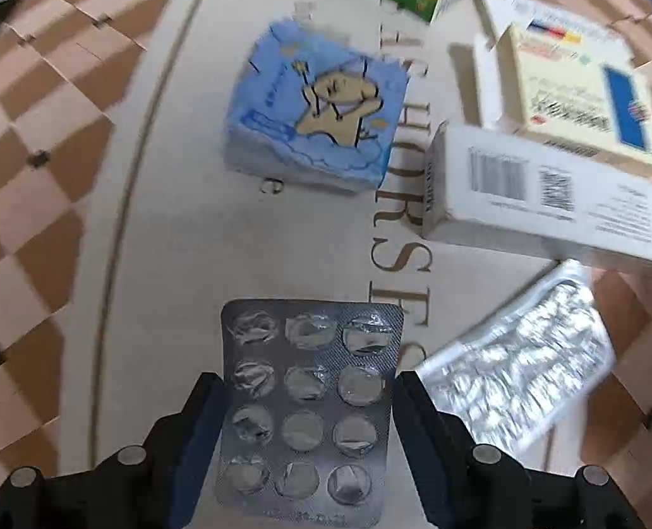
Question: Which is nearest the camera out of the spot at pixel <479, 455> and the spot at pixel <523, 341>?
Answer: spot at pixel <479, 455>

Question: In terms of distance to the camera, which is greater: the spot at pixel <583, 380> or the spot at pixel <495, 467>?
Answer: spot at pixel <583, 380>

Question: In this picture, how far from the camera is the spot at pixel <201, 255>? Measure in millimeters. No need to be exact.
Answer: 166

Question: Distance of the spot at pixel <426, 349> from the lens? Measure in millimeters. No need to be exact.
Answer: 157

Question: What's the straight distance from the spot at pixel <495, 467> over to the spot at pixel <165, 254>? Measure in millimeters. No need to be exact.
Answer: 154

